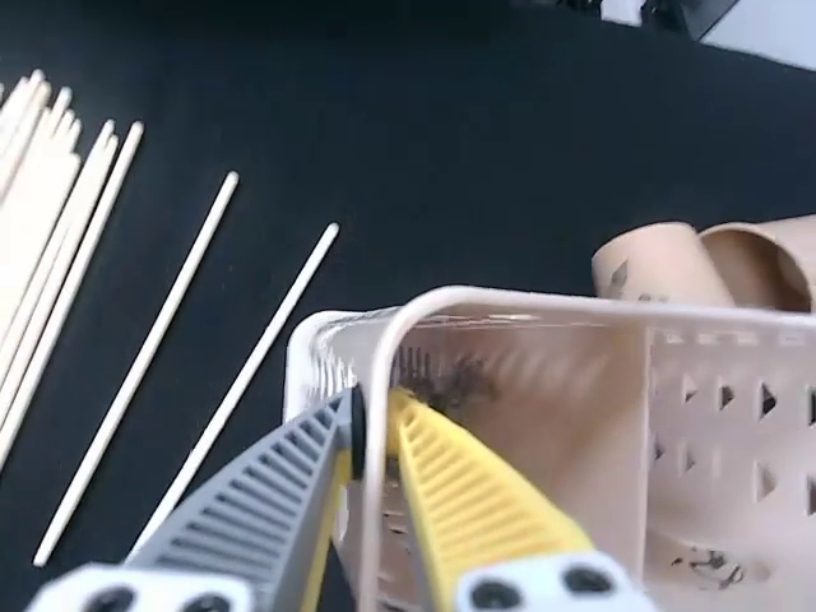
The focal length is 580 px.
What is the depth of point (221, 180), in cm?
29.3
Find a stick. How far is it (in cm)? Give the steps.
Pixel: (140, 366)
Opposite edges: (37, 565), (236, 176)
Apparent span = sqrt((236 - 37)^2 + (565 - 176)^2) = 437 px
True span: about 18.9 cm
Depth = focal length * true span / apparent span = 580 * 18.9 / 437 = 25.1 cm
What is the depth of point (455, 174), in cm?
32.1
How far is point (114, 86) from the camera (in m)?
0.298
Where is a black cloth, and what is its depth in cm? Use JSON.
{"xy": [477, 149], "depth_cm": 32.9}
